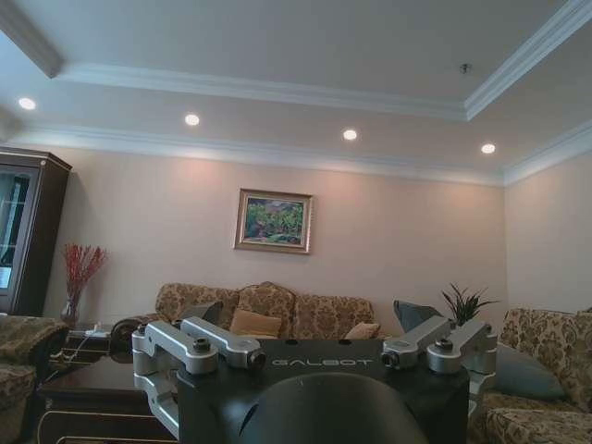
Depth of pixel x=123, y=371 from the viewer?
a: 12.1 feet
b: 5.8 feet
b
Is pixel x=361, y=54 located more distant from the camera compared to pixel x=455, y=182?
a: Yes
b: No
b
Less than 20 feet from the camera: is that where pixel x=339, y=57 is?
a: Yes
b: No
a
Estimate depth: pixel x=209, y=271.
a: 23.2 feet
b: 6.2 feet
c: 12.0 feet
c
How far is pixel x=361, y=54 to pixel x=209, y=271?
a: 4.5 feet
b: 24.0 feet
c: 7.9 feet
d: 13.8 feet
c
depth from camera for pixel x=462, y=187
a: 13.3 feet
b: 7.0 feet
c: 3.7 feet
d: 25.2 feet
a
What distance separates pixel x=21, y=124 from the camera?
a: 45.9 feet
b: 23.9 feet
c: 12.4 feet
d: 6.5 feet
c
